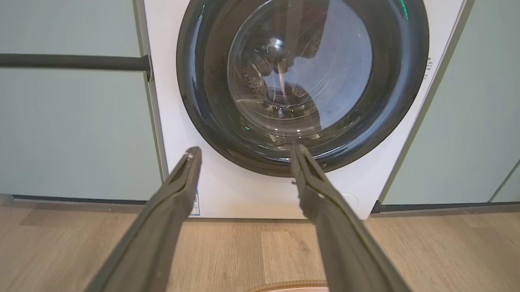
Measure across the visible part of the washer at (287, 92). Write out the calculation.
Real size ≈ 59.9 cm
Opposite edges: (156, 92), (426, 92)
Apparent size = 426 − 156 = 270 px
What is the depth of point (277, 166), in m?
0.542
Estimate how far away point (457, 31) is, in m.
0.456
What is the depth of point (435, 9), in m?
0.421
